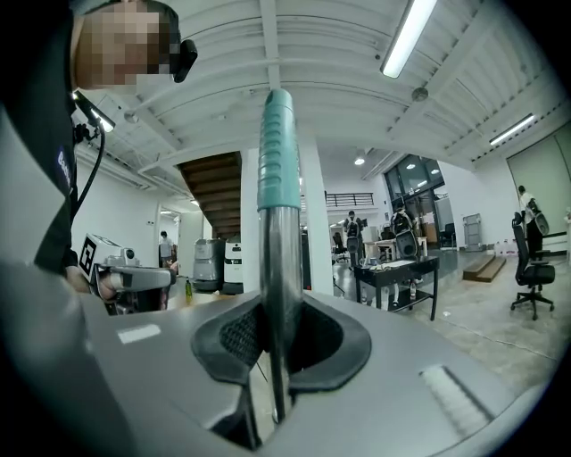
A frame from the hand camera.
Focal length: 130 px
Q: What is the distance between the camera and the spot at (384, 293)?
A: 112.9 cm
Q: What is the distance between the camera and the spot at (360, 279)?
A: 136.4 cm
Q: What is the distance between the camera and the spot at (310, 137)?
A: 164.1 cm
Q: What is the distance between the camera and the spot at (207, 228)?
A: 361.9 cm
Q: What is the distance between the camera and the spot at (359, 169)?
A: 686.6 cm
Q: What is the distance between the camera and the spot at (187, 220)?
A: 358.2 cm
